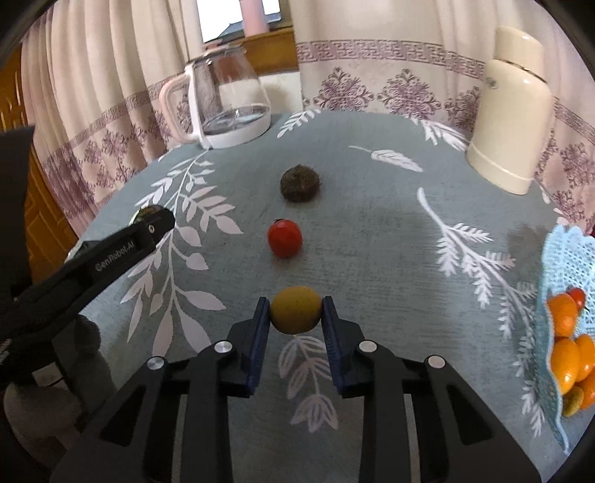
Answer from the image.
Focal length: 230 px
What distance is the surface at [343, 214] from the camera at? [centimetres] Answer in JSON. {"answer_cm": 21.4}
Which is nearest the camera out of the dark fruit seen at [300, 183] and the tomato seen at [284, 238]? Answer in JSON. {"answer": "tomato"}
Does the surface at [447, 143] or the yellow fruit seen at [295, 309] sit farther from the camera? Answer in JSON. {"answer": "surface at [447, 143]"}
